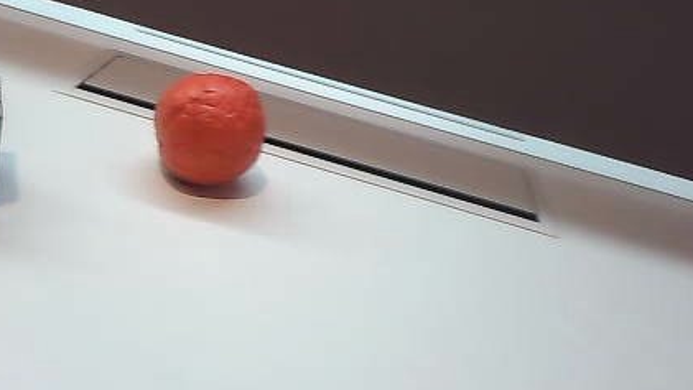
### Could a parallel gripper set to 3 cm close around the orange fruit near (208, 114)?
No.

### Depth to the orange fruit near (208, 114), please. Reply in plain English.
From the viewpoint of this photo, the orange fruit near (208, 114) is 45.2 cm away.

